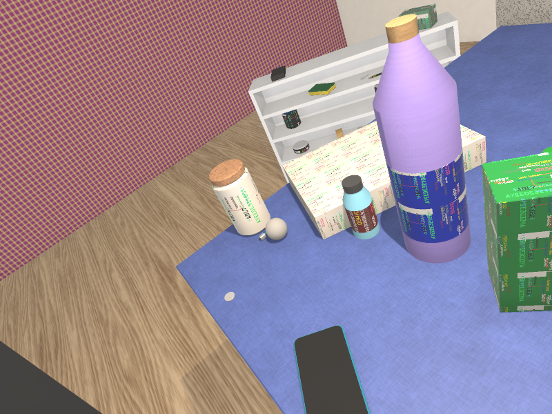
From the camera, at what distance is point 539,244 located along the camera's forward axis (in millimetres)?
352

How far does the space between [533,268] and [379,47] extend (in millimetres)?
1378

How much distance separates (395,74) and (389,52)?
25 millimetres

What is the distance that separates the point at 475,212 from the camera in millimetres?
553

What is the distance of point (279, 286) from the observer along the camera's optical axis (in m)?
0.583

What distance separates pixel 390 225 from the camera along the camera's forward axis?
0.596 metres

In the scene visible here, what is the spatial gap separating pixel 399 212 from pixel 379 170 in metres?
0.150

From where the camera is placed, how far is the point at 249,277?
62.5 centimetres

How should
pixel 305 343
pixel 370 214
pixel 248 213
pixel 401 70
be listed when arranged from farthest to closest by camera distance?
1. pixel 248 213
2. pixel 370 214
3. pixel 305 343
4. pixel 401 70

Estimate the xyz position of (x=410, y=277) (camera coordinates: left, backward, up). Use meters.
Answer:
(-0.184, -0.508, -0.096)

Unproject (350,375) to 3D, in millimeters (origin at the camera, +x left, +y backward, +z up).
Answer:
(-85, -424, -194)

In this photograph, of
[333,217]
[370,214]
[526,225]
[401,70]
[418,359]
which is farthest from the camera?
[333,217]

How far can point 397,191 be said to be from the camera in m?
0.467

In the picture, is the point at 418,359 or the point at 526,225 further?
the point at 418,359

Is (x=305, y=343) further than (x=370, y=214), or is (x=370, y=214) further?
(x=370, y=214)

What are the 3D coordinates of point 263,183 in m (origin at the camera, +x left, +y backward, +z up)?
(0.079, -2.418, 0.156)

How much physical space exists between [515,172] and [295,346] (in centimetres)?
32.1

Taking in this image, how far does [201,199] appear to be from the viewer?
2553mm

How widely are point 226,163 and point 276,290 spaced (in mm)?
248

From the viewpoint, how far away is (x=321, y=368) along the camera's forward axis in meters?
0.443

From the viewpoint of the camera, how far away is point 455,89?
38.5 centimetres

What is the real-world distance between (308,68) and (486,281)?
1.392 meters
